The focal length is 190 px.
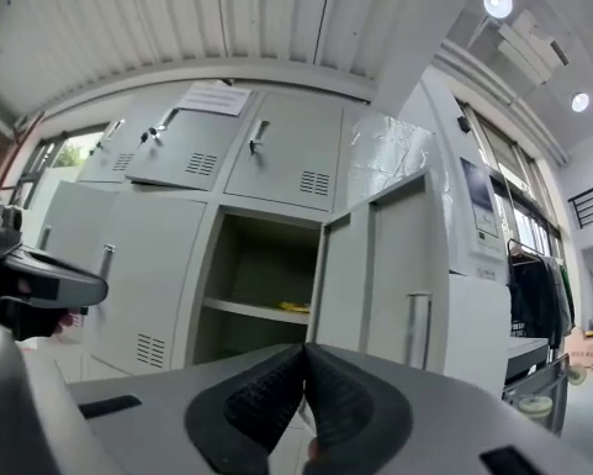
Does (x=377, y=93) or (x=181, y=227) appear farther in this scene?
(x=377, y=93)

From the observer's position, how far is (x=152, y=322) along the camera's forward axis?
1.042 ft

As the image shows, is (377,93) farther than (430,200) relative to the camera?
Yes

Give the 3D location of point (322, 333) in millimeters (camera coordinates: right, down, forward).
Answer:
(48, 183, 325)

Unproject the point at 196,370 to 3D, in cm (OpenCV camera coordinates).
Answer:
(-4.2, 5.5, 6.2)

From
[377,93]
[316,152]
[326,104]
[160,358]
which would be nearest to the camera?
[160,358]

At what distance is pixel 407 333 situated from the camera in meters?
0.176

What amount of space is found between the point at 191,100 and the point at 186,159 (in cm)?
25.5

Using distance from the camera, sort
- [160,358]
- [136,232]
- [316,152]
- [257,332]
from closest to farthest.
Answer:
[160,358]
[136,232]
[316,152]
[257,332]

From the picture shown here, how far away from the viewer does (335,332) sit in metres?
0.285

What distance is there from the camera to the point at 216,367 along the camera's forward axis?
0.069 meters

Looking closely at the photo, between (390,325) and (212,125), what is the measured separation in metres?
0.636

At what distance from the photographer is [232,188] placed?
433mm

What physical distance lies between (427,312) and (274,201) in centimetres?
36.6

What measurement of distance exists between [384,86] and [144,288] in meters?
1.786

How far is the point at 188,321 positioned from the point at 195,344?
0.061 m

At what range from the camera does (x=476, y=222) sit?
3.463ft

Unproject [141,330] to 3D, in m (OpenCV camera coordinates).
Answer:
(-0.338, 0.192, 0.308)

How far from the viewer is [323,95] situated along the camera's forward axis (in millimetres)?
1322

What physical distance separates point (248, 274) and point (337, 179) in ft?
1.630

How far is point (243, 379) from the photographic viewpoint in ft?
0.205

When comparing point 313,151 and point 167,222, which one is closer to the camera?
point 167,222

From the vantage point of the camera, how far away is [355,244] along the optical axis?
298 mm
